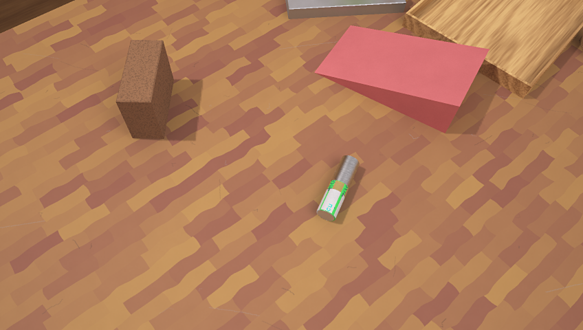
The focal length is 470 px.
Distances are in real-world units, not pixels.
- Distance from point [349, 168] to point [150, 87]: 154mm
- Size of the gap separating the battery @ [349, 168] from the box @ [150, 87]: 133mm
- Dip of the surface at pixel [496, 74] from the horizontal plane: 90 degrees
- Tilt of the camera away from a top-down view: 31 degrees
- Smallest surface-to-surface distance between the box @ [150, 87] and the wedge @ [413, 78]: 120mm
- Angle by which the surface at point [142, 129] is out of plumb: 0 degrees
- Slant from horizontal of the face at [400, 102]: 90 degrees
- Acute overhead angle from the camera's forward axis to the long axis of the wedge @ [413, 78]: 62 degrees
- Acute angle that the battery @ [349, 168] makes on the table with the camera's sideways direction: 66 degrees
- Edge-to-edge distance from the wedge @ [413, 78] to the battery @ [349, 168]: 67mm
